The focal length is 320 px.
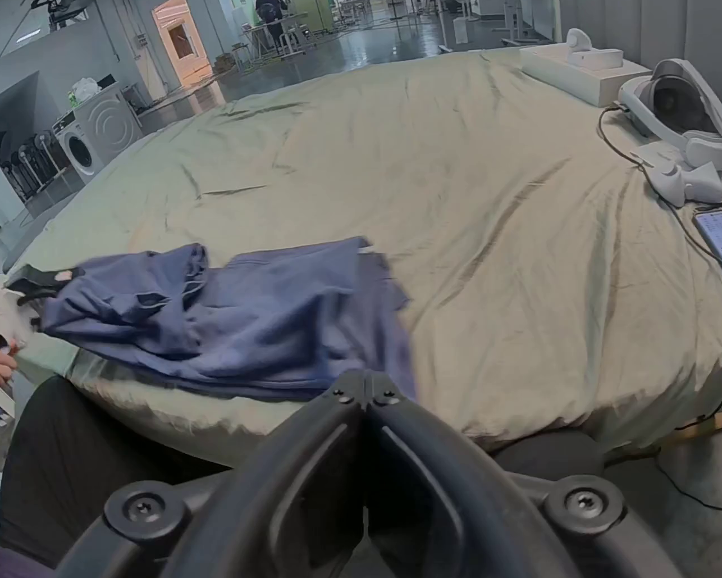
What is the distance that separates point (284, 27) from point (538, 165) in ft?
20.81

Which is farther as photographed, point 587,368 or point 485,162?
point 485,162

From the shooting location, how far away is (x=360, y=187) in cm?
42.9

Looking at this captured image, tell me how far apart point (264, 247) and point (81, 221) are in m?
0.77

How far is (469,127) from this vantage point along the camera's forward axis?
481 mm

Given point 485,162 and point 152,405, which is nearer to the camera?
point 152,405

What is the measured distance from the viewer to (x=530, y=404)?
20.9 cm

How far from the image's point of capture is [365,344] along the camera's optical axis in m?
0.25

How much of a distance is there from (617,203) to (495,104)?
0.34 meters

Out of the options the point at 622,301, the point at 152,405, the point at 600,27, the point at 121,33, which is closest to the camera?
the point at 622,301

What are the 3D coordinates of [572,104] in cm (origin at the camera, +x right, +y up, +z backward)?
(42.5, 34.8, -46.8)

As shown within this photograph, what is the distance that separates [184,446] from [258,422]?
5.48 inches

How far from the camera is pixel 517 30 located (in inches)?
97.43

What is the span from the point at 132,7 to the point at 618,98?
29.169ft

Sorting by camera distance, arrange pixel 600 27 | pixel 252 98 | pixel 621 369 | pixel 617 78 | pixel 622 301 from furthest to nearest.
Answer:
pixel 252 98, pixel 600 27, pixel 617 78, pixel 622 301, pixel 621 369

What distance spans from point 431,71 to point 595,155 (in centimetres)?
58.1

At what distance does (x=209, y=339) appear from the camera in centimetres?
28.2

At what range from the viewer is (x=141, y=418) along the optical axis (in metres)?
0.29

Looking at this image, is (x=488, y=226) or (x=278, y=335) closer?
(x=278, y=335)

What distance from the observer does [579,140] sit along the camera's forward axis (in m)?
0.39

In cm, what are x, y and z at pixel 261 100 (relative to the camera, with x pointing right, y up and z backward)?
(-34.4, 62.8, -91.8)

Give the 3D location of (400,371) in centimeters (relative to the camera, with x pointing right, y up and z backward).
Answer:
(2.9, -6.3, -24.1)

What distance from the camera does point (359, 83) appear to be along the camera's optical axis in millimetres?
779
